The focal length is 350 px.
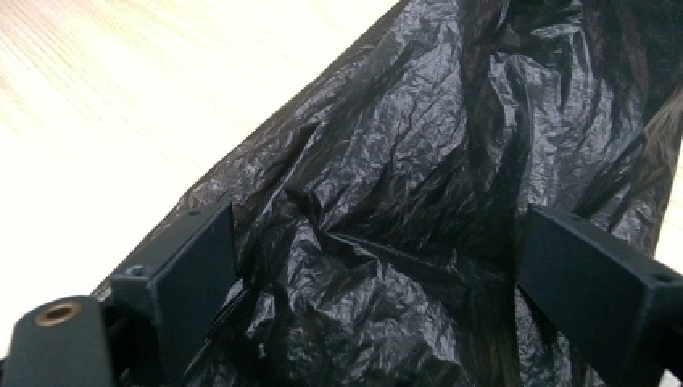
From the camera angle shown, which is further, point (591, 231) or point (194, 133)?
point (194, 133)

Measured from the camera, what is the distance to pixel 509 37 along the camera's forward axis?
12.5 centimetres

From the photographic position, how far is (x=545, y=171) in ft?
0.31

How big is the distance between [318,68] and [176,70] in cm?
5.7

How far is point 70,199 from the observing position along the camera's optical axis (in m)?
0.11

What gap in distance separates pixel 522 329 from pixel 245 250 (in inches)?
2.70

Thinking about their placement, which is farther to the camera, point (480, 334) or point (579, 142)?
point (579, 142)

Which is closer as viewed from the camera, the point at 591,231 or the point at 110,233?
the point at 591,231

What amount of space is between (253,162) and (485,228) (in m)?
0.06

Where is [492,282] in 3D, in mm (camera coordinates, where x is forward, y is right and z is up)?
(86, 37, -22)

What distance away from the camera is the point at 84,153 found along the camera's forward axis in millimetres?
119

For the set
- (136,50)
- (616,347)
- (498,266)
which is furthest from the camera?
(136,50)

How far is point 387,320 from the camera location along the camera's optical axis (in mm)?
80

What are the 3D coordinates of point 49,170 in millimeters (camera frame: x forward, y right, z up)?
(116, -98, 8)

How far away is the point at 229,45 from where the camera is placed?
5.77 inches

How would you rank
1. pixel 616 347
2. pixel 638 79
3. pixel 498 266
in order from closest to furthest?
1. pixel 616 347
2. pixel 498 266
3. pixel 638 79

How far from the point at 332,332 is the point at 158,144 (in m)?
0.09

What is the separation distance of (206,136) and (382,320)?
86 mm

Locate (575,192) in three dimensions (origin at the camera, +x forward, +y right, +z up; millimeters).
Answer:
(93, 63, 0)

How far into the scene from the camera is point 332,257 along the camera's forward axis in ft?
0.29

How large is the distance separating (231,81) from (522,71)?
10.5cm

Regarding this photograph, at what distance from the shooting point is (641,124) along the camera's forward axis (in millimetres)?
103

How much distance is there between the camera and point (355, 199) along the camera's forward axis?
9.3cm
